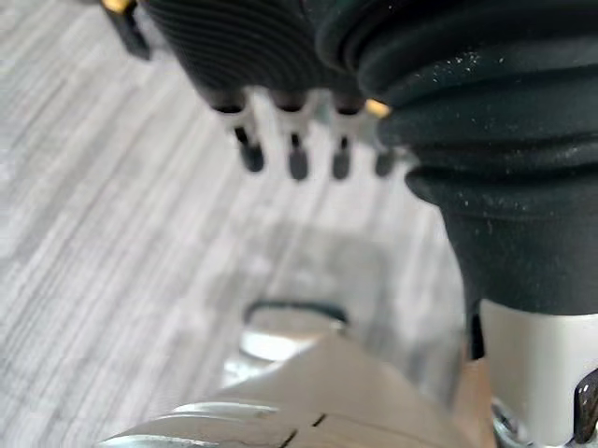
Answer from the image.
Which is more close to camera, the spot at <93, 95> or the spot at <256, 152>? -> spot at <256, 152>
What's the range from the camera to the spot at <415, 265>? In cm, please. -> 55.2
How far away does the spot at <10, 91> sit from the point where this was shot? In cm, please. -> 51.6
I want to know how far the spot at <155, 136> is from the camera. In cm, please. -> 52.8
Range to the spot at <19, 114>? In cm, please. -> 50.6
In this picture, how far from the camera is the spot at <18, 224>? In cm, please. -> 46.4
